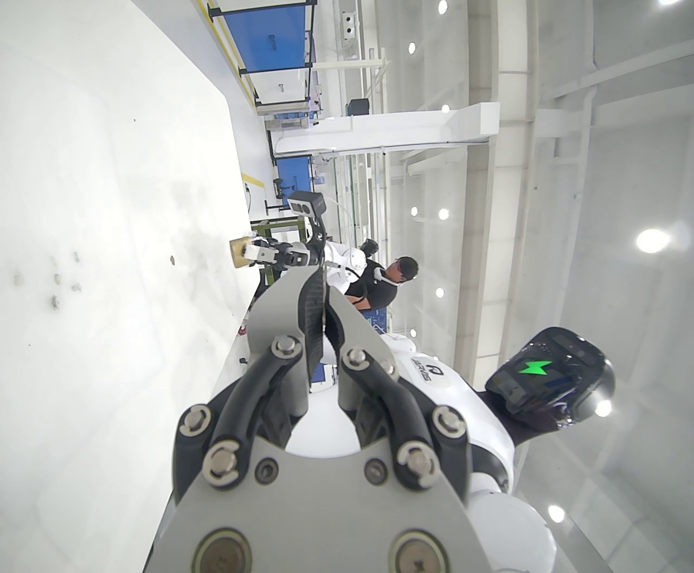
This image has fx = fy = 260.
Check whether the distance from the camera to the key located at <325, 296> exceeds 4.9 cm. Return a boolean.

true

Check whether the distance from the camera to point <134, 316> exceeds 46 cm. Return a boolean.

false

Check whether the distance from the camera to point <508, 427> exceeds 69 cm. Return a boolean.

false

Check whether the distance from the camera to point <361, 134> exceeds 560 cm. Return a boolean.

false

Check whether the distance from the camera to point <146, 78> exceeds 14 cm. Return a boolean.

true

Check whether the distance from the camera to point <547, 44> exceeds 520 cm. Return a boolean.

false

